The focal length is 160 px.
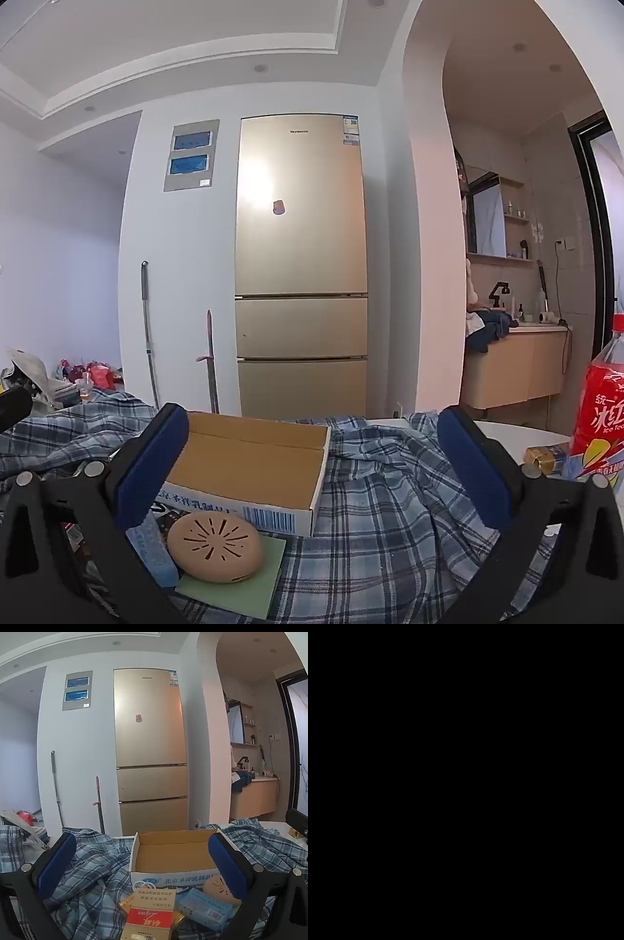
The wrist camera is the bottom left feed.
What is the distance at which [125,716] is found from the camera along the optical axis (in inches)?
41.63

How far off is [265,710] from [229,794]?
145.5 centimetres

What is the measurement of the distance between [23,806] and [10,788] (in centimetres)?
48.8

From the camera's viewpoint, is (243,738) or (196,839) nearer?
(196,839)

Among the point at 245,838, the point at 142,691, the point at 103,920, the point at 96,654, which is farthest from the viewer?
the point at 96,654

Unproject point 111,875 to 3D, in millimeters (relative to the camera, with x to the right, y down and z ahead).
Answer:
(-88, 191, 292)

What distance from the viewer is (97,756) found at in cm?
153.1

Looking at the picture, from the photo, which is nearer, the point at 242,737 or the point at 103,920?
the point at 103,920

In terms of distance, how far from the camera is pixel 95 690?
4.702 ft

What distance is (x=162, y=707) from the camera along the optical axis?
1.101m

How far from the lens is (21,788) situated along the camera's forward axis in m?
2.408

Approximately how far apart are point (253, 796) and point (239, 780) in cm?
28.8

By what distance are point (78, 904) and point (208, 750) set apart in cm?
136.8

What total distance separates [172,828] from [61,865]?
119.3cm

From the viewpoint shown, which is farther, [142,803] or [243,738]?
[243,738]

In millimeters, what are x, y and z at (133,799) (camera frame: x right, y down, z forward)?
(-150, 102, 1138)

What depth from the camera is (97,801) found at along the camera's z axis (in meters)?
1.576

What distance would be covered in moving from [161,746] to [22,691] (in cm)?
268.0

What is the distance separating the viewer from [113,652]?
1398mm

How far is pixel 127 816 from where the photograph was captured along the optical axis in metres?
1.139

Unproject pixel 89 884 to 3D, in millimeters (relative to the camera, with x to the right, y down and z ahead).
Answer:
(-114, 181, 232)

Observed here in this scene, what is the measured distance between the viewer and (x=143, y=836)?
16.94 inches

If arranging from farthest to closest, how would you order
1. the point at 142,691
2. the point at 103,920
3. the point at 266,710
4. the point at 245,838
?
1. the point at 266,710
2. the point at 142,691
3. the point at 245,838
4. the point at 103,920
